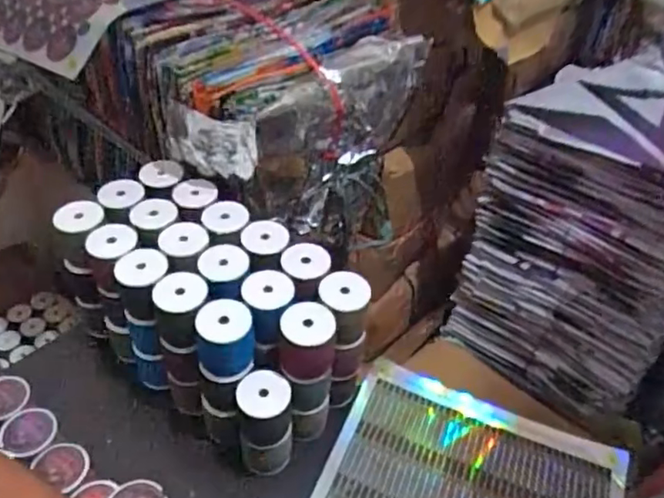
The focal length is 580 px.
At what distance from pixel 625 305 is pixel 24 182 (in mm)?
1138

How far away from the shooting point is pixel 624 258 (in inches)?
37.13

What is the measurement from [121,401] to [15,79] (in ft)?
2.036

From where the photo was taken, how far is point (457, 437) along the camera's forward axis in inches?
27.61

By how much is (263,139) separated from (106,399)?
0.383m

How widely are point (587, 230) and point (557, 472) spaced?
442mm

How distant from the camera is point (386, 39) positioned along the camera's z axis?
821mm

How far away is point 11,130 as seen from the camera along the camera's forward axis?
41.25 inches

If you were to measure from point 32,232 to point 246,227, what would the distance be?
776 mm

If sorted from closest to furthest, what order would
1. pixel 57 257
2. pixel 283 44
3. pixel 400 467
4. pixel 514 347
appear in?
1. pixel 400 467
2. pixel 283 44
3. pixel 514 347
4. pixel 57 257

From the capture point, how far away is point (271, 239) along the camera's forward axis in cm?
66.8

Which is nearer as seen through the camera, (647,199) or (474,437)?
(474,437)

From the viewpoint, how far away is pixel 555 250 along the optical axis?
1027 millimetres

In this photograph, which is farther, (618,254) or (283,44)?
(618,254)

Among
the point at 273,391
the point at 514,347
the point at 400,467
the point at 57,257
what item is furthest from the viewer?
the point at 57,257

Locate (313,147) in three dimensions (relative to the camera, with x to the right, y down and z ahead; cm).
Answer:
(-2.5, -13.4, 75.9)

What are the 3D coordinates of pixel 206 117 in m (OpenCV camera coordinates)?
(-0.149, -0.155, 0.680)

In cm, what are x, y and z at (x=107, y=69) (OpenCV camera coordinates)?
(-28.8, -23.0, 73.8)

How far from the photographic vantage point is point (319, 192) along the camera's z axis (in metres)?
0.845

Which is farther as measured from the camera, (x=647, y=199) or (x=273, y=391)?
(x=647, y=199)

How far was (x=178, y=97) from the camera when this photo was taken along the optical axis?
682 millimetres

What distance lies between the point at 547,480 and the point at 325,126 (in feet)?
1.685

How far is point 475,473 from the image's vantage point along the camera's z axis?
67.2 cm
